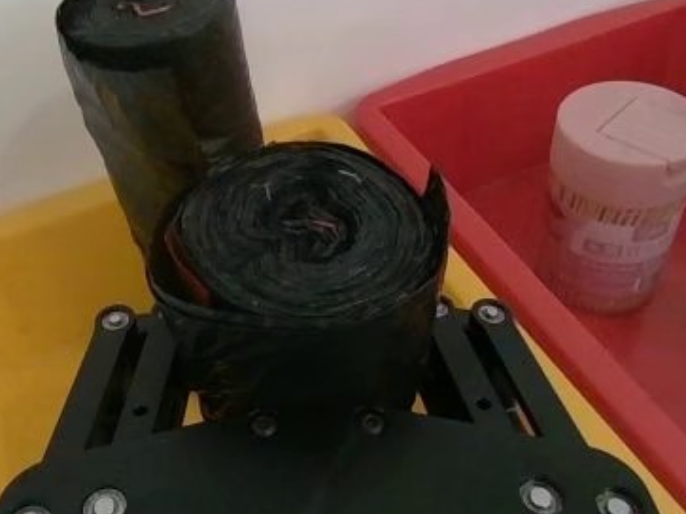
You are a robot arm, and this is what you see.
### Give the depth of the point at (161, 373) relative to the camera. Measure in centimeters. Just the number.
14

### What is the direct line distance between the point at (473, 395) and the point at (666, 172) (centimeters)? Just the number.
16

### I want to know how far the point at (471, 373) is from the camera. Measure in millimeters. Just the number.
143

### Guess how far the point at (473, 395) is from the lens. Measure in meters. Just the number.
0.14

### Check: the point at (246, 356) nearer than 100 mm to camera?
No.

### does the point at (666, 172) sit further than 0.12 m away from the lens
Yes.

